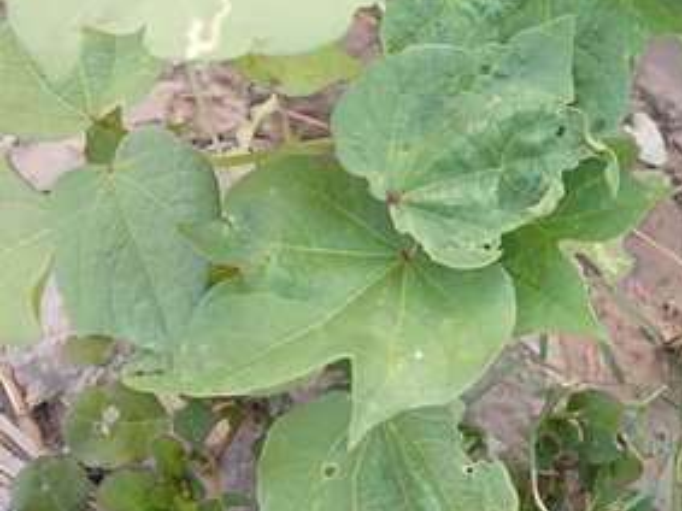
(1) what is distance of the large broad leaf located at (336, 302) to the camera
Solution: Close to 52.8 centimeters.
